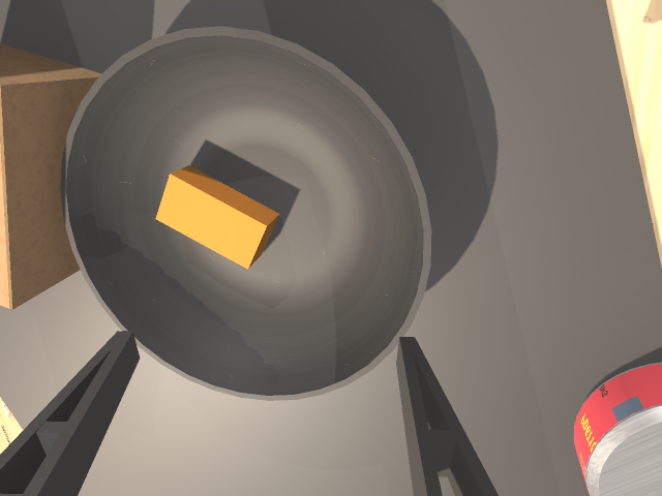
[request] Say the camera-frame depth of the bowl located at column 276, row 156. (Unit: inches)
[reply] approximately 8.8 inches
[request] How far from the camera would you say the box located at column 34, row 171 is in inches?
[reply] approximately 8.1 inches
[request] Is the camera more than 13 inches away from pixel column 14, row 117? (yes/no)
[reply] no
